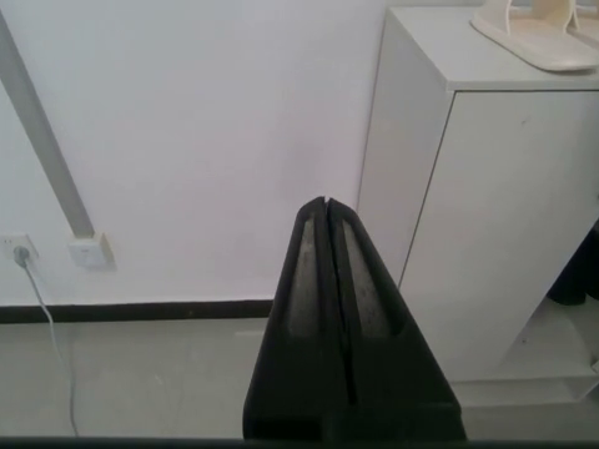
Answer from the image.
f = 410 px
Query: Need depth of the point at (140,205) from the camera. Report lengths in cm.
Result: 79.2cm
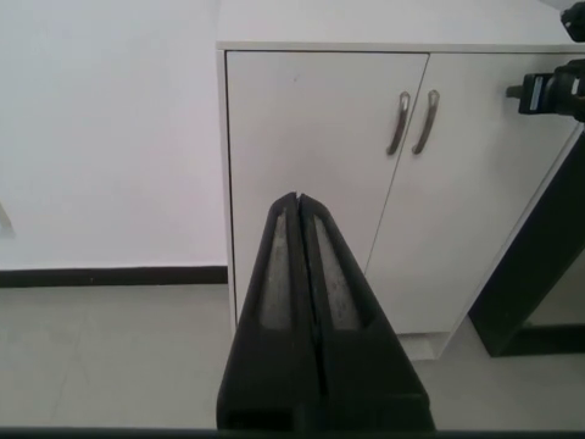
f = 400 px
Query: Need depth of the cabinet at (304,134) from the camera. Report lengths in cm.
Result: 52.3cm
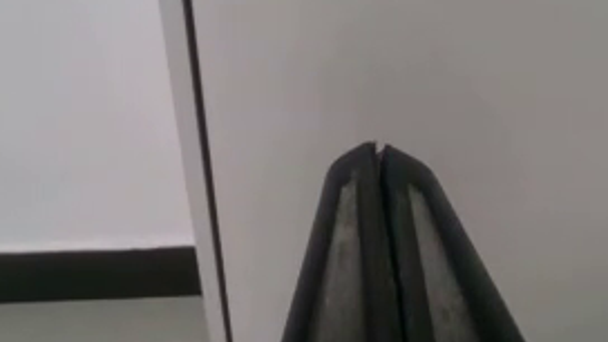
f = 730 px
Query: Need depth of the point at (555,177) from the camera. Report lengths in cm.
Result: 34.0cm
